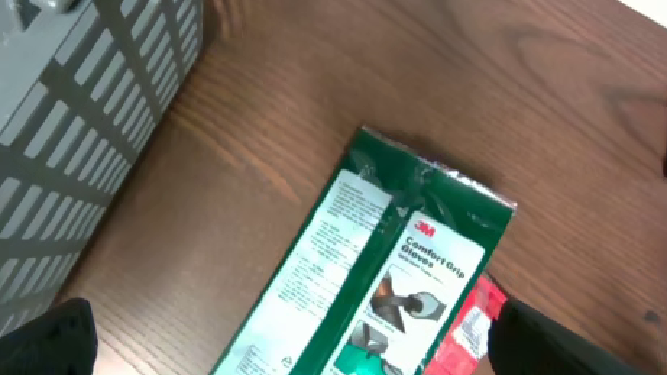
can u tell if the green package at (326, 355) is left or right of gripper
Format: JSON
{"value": "right"}
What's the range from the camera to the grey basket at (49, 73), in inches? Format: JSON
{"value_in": 6.9}
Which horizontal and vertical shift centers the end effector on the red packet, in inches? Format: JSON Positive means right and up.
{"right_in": 5.2, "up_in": -8.5}
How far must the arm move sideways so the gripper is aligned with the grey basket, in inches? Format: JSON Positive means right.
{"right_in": -3.5}
